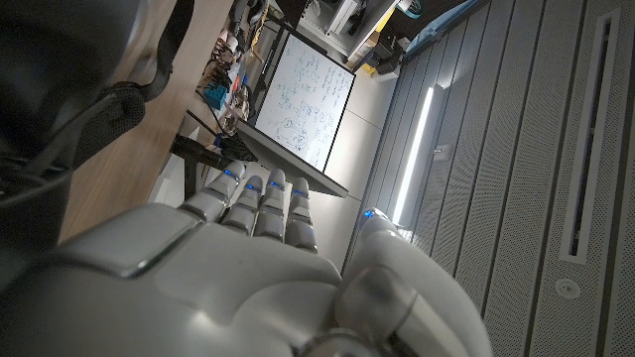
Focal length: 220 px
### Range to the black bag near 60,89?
About 0.10 m

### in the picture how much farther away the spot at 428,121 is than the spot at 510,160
About 0.59 m

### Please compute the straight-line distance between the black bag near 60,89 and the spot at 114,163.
About 0.24 m

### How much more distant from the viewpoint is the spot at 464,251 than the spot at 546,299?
About 0.40 m

